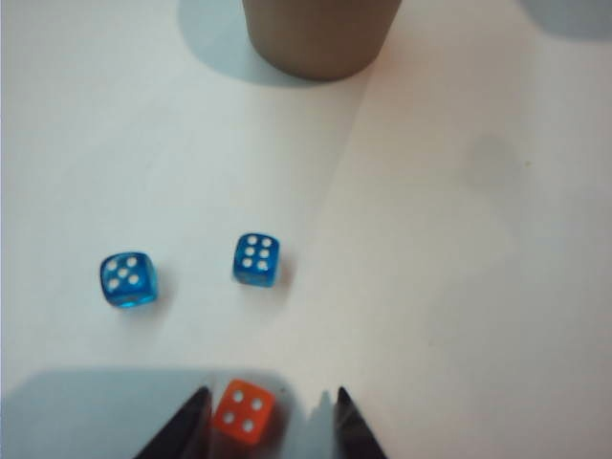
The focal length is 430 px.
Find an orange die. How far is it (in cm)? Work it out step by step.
Pixel: (245, 412)
Edges: (220, 401), (268, 423)
Size in pixels = √((268 - 220)² + (423 - 401)²) = 53 px
Actual size ≈ 1.2 cm
Depth = focal length · actual size / size in pixels = 430 · 1.2 / 53 = 9.7 cm
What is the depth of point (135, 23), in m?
0.162
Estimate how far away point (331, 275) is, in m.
0.130
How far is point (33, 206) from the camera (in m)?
0.130
